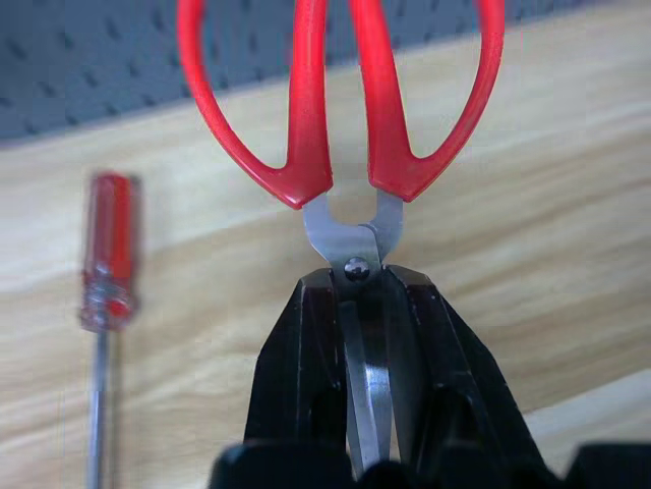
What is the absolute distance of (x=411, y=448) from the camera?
0.241ft

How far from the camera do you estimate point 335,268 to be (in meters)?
0.10

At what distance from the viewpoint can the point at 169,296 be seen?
0.21m

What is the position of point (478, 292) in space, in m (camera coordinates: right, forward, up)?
(0.081, 0.210, -0.025)

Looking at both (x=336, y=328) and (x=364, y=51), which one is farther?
(x=364, y=51)

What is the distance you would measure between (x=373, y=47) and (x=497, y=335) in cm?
15.3

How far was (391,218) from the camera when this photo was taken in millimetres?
98

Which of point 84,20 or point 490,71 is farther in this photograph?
point 84,20

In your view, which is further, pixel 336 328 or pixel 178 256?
pixel 178 256

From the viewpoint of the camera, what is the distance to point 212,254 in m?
0.23

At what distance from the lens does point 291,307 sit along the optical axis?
0.08m

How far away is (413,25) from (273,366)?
268mm

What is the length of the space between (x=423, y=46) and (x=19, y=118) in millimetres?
269

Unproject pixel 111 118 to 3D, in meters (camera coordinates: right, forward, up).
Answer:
(-0.140, 0.262, 0.084)

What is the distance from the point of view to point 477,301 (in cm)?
20.8

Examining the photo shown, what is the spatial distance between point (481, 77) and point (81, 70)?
23.2 centimetres

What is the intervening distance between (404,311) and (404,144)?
1.58 inches

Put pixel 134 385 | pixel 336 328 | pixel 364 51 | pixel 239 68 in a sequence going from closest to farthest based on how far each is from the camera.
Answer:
1. pixel 336 328
2. pixel 364 51
3. pixel 134 385
4. pixel 239 68

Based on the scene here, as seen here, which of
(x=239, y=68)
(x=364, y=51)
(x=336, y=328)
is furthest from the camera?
(x=239, y=68)

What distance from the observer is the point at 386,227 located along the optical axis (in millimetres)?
99

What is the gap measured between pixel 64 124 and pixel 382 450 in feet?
0.90

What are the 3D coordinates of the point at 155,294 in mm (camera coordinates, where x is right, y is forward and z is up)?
(-91, 216, -26)

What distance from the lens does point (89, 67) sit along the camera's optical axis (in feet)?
0.76
